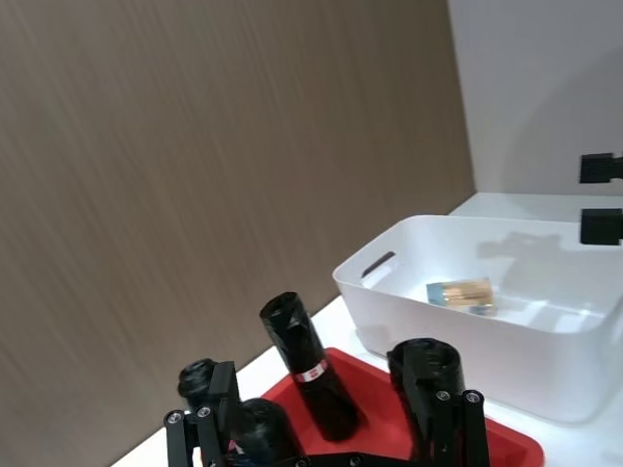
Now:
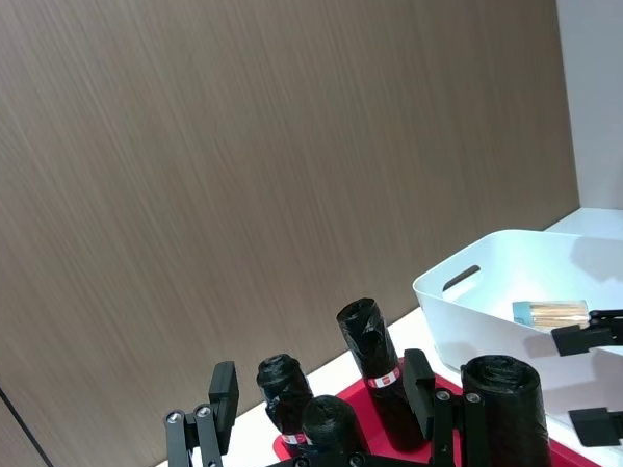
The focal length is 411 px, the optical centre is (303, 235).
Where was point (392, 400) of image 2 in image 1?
[321, 393]
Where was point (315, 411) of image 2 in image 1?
[243, 417]
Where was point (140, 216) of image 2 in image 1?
[29, 219]
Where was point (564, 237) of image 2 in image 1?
[466, 220]
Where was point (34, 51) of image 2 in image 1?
out of view
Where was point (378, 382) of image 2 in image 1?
[305, 376]
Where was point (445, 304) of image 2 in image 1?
[365, 291]
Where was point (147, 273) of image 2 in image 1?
[41, 282]
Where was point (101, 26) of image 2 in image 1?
out of view
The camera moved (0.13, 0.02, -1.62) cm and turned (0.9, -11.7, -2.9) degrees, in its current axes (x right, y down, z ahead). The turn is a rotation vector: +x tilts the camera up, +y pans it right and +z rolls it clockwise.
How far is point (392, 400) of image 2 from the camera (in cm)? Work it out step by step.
Same point in image 1: (321, 393)
Lens distortion: small
Corrected for the turn = (321, 393) rotated by (-0.9, 11.7, 2.9) degrees = (399, 408)
Parallax in y = 408 - 400 = 8 px, too small to triangulate
Estimated depth: about 40.0 cm
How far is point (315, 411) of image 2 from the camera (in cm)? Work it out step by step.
Same point in image 1: (243, 417)
Lens distortion: small
Corrected for the turn = (243, 417) rotated by (-0.9, 11.7, 2.9) degrees = (318, 422)
Parallax in y = 422 - 411 = 11 px
Pixels from centre = 422 - 235 = 187 px
Depth = (focal length * move down - pixels from centre * move ahead) / parallax = (411 * 0.02 - 187 * (-1.62)) / 11 = (8.22 - (-302.94)) / 11 = 311.16 / 11 = 28.3 cm
